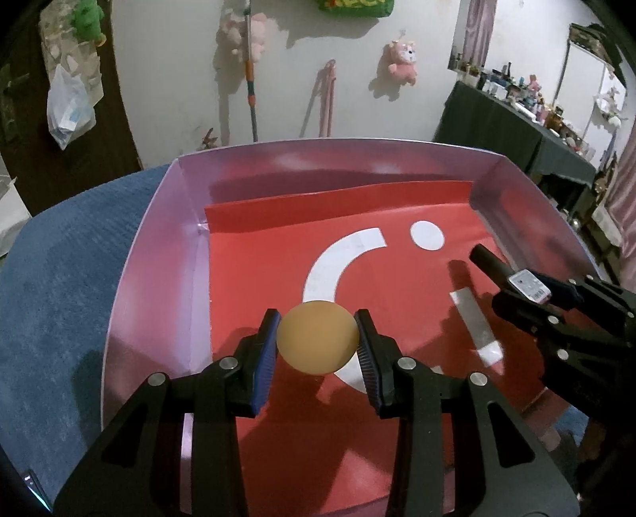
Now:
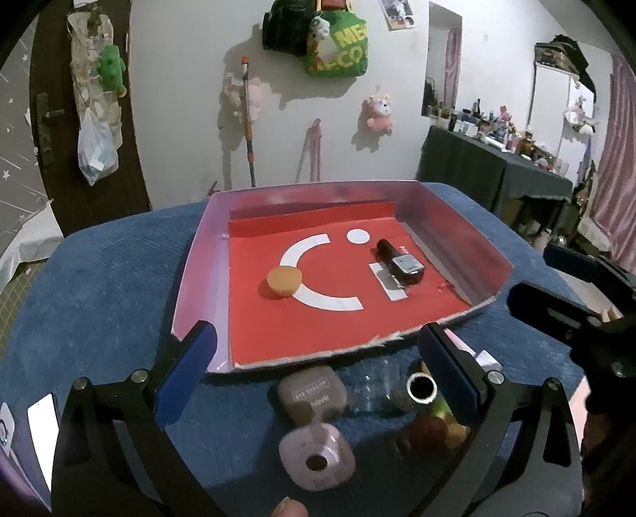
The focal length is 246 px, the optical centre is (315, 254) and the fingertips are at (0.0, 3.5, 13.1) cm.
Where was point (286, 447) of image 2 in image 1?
out of view
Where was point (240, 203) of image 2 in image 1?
[228, 170]
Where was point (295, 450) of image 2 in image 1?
out of view
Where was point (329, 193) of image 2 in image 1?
[374, 158]
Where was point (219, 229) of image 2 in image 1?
[192, 217]
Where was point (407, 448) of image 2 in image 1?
out of view
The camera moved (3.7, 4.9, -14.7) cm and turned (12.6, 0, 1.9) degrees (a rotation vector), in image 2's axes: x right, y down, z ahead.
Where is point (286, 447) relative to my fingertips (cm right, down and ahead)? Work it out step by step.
In image 1: out of view, so can't triangulate
Estimated depth ≈ 12.0 cm
Right of the camera ≈ -1.9 cm
Down from the camera ≈ 12.3 cm
From the fingertips = (right, down, depth) - fingertips = (-1.9, 12.3, 12.0) - (0.0, 3.5, 13.1) = (-1.9, 8.8, -1.1) cm
Would the fingertips close on that exact spot? no
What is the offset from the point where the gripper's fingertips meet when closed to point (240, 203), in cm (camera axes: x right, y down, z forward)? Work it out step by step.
In image 1: (228, 170)
Lens distortion: small
Corrected for the turn = (228, 170) rotated by (-12.6, 0, -1.9) degrees = (230, 230)
Shift in y = 230 - 203 = 27 px
Pixels from centre = 230 - 254 = -24 px
Depth = (focal length * move down - pixels from centre * move ahead) / shift = (246 * 4.9 - (-24) * (-14.7)) / 27 = (1205.4 - 352.8) / 27 = 852.6 / 27 = 31.6 cm
Right of the camera ≈ -10.1 cm
Down from the camera ≈ -6.8 cm
From the fingertips = (right, down, depth) - fingertips = (-10.1, -6.8, 31.6) - (0.0, 3.5, 13.1) = (-10.1, -10.3, 18.5) cm
Would the fingertips close on that exact spot? no
